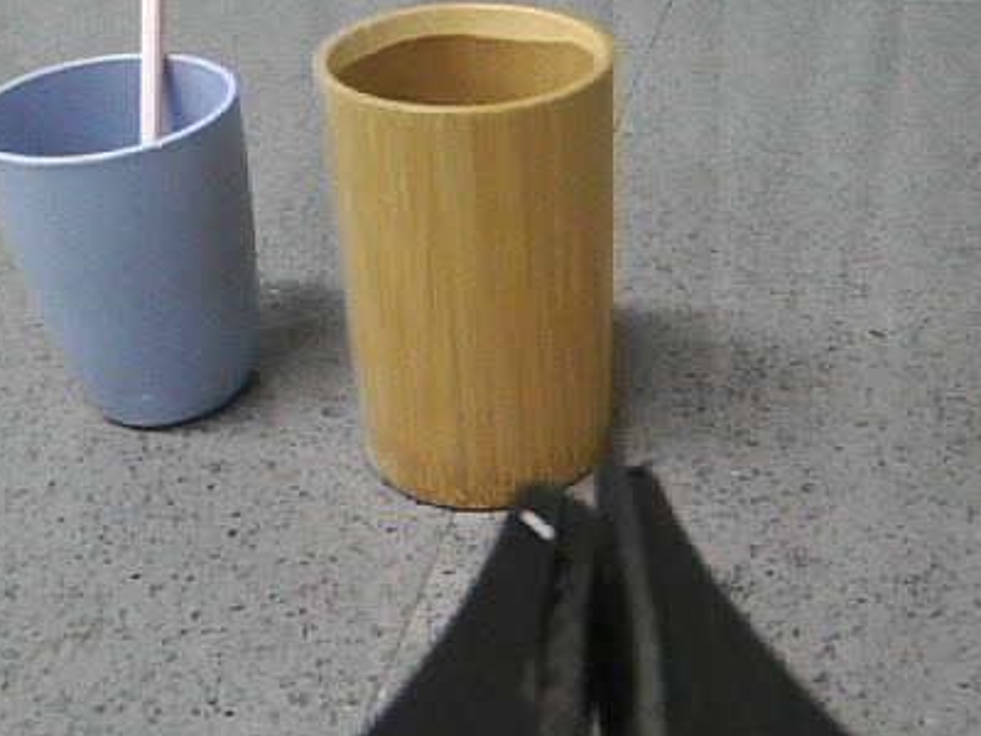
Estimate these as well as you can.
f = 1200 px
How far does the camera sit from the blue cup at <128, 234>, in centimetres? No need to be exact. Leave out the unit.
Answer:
35
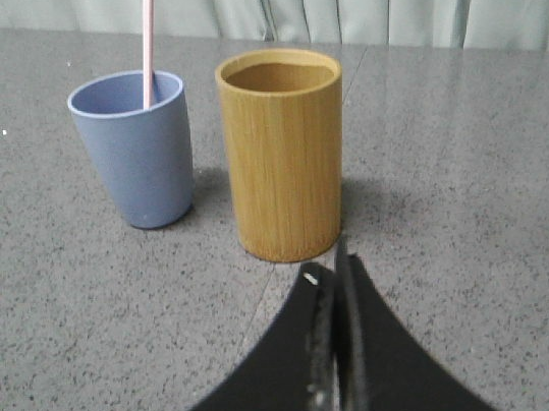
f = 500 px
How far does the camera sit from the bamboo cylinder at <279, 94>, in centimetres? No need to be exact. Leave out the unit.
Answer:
29
